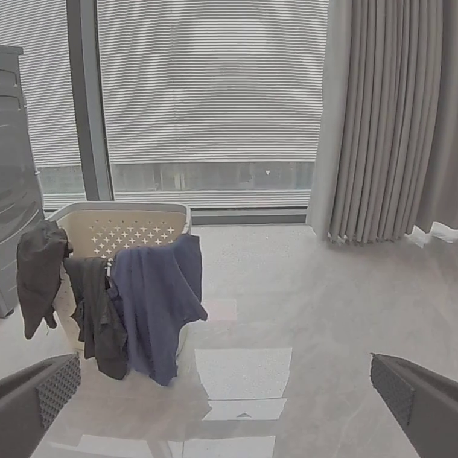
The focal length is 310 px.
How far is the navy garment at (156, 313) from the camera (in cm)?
65.1
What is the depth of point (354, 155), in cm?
115.3
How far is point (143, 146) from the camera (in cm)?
145.4
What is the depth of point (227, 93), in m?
1.358
